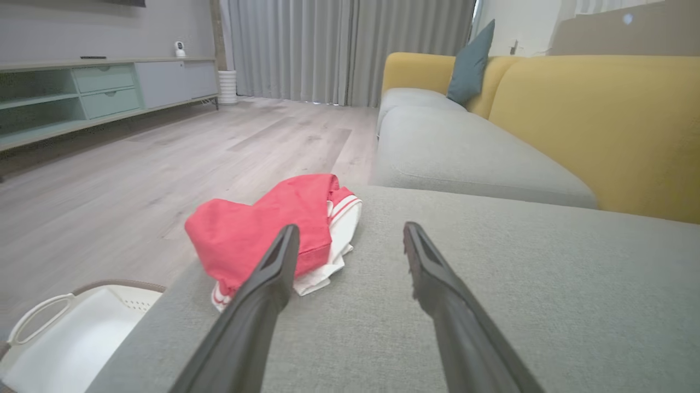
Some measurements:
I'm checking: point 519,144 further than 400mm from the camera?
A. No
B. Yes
B.
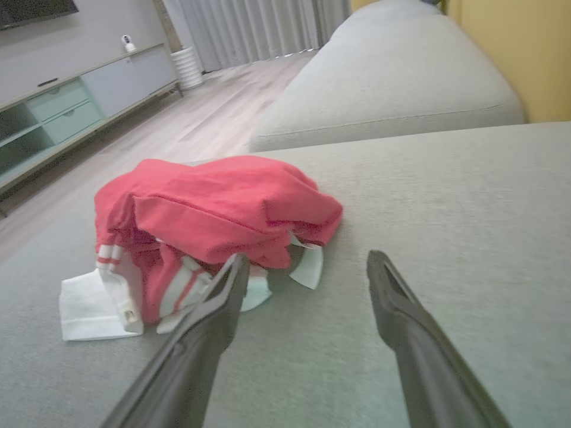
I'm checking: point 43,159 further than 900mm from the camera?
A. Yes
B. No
A.
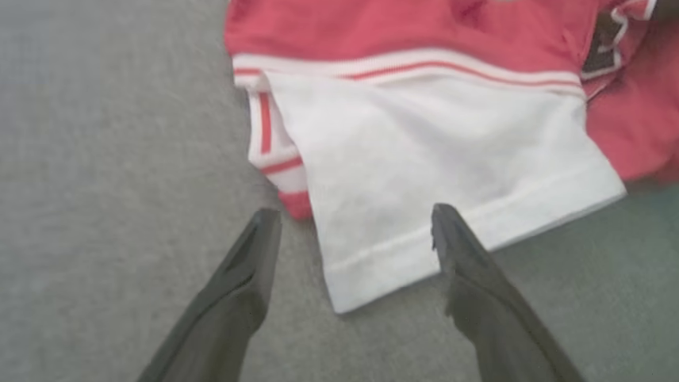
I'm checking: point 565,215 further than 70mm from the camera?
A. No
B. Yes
B.
